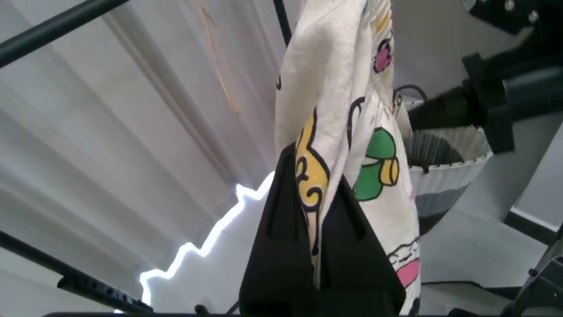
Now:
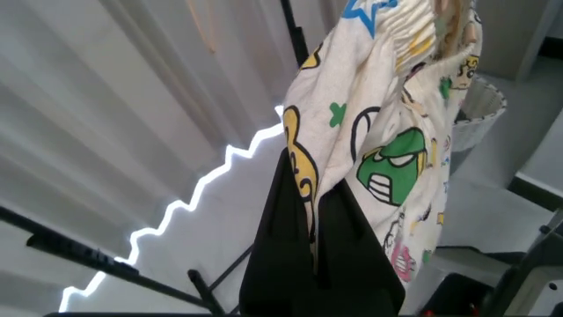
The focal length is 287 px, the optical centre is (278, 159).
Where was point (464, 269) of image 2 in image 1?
[465, 304]
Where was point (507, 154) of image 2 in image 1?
[500, 189]
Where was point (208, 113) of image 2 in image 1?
[216, 154]
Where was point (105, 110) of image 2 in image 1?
[123, 155]
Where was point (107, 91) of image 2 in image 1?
[126, 138]
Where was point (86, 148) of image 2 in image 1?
[104, 191]
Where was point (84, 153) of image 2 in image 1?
[102, 196]
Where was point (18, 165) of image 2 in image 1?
[41, 210]
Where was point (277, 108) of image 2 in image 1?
hidden
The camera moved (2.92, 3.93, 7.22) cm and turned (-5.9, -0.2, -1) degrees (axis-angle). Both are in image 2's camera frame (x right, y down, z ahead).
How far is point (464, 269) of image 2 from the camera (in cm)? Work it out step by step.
Match in image 1: (465, 304)
Lens distortion: small
With the camera's turn undone = (465, 304) rotated by (5.9, 0.2, 1) degrees = (456, 272)
Disparity in x = 456 - 464 = -8 px, too small to triangulate
Depth: about 71.6 cm
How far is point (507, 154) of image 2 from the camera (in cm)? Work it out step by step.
Match in image 1: (500, 189)
Lens distortion: small
With the camera's turn undone = (500, 189) rotated by (5.9, 0.2, 1) degrees = (500, 163)
Disparity in y = 163 - 154 = 9 px, too small to triangulate
Depth: about 111.5 cm
